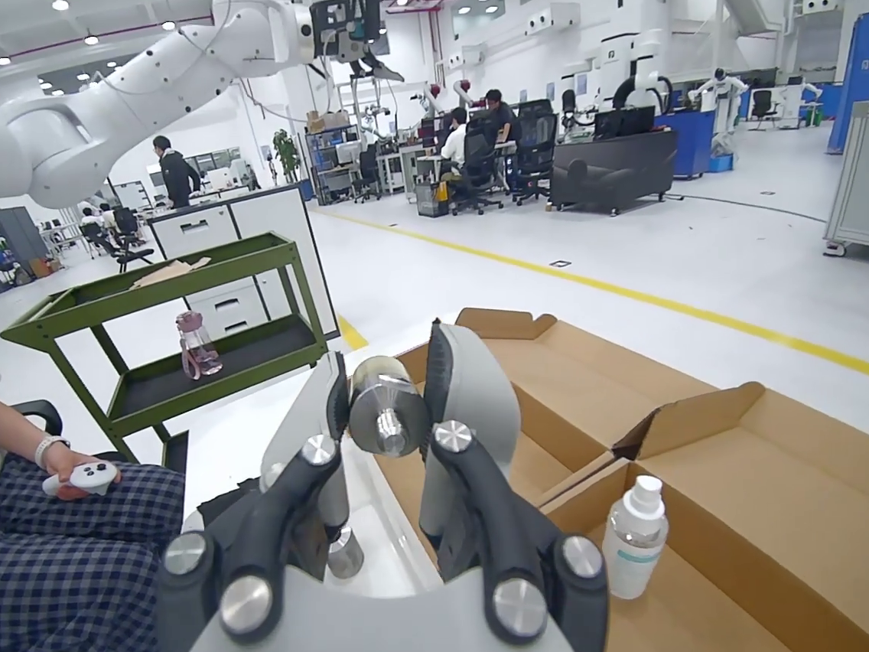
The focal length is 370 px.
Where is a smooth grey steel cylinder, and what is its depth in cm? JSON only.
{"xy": [383, 403], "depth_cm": 10.9}
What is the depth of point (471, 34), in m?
6.718
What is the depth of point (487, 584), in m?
0.061
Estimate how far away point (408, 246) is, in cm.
369.5
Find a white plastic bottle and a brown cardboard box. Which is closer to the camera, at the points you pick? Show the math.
White plastic bottle: pixel (635, 538), depth ≈ 25.5 cm
Brown cardboard box: pixel (784, 504), depth ≈ 29.0 cm
Depths: 25.5 < 29.0
Answer: white plastic bottle
